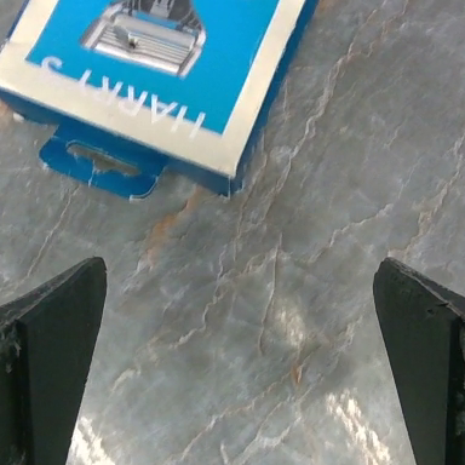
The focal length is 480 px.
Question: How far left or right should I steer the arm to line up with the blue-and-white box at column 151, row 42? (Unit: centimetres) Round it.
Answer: left 4

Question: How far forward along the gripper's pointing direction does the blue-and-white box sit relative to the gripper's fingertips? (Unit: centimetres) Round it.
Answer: 10

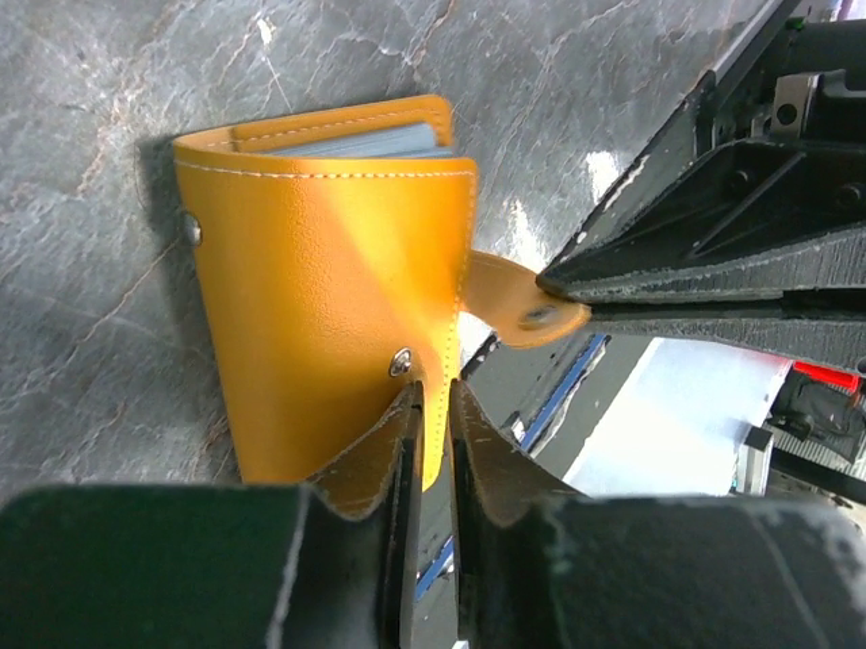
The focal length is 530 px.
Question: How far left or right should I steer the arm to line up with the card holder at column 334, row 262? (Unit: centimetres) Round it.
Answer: left 2

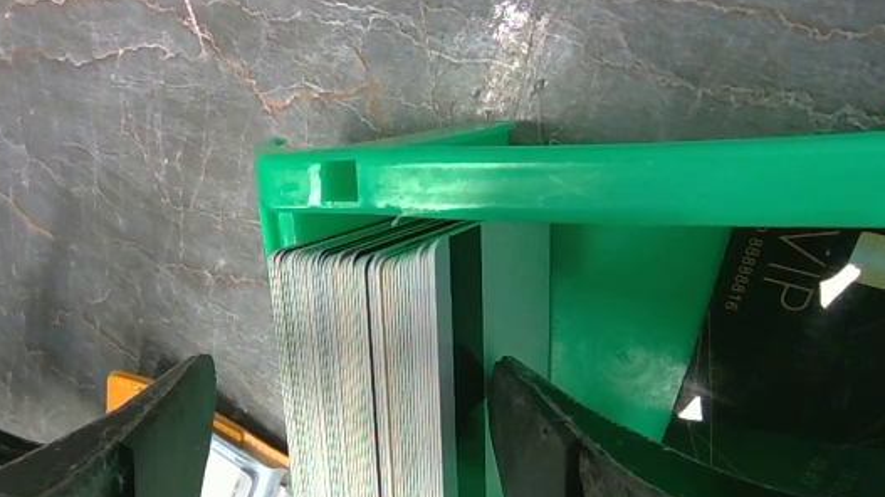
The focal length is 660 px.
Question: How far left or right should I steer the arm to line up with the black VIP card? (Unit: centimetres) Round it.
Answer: right 10

